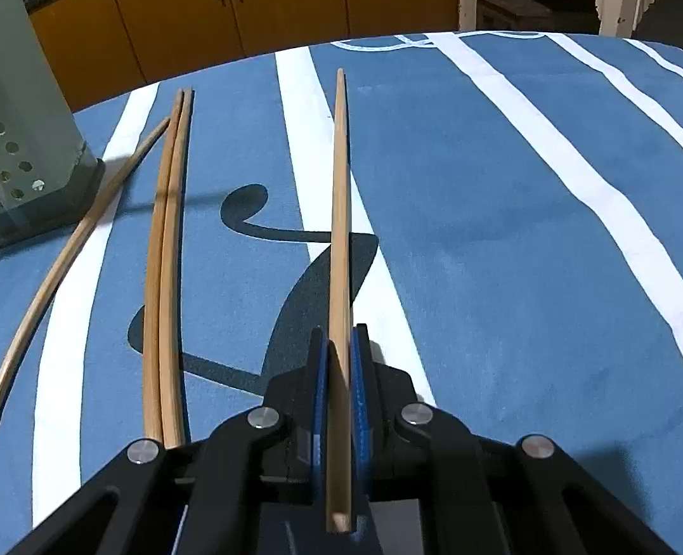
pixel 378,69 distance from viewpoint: 0.26 m
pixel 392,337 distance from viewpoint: 0.14 m
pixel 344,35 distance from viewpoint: 1.20 m
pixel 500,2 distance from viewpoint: 0.87 m
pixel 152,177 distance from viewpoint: 0.21 m
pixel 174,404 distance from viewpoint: 0.12 m
